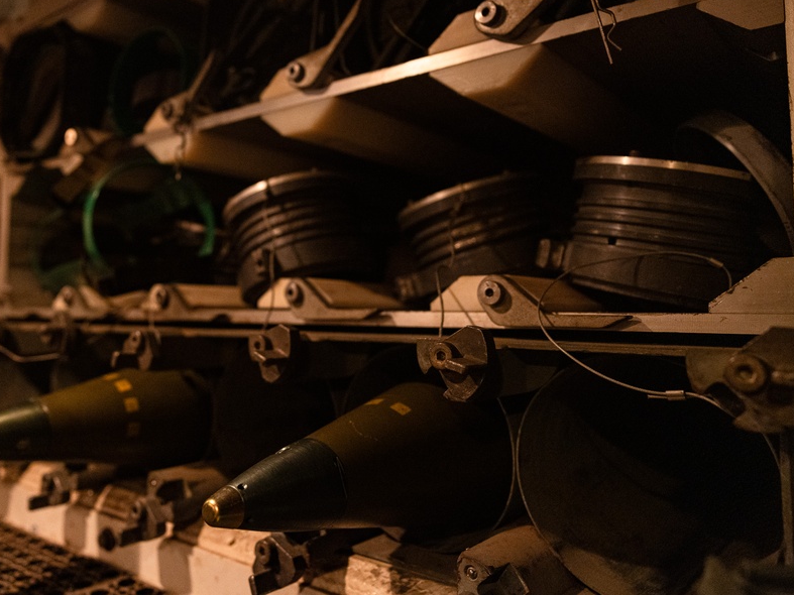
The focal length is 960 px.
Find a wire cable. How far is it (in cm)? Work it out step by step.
Position in the image: (606, 377)
Opposite edges: (548, 286), (729, 413)
Size in pixels = √((729 − 548)² + (413 − 286)²) = 221 px
Actual size ≈ 16.1 cm
Depth = focal length × actual size / size in pixels = 960 × 16.1 / 221 = 69.9 cm
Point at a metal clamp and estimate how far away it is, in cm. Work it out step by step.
Position in the image: (528, 298)
Opposite edges: (477, 291), (627, 318)
Size in pixels = √((627 − 477)² + (318 − 291)²) = 152 px
Actual size ≈ 13.0 cm
Depth = focal length × actual size / size in pixels = 960 × 13.0 / 152 = 82.1 cm
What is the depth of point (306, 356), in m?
0.949
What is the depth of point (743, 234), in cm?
79.3
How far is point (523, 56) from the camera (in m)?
0.837
